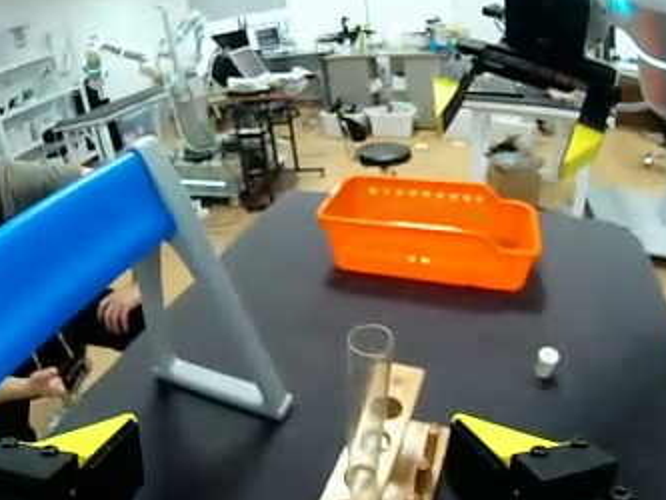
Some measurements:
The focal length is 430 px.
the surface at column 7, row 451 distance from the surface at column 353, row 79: 4.09 m
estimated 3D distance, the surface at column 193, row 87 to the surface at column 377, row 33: 2.85 m
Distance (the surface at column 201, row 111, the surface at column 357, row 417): 2.92 m
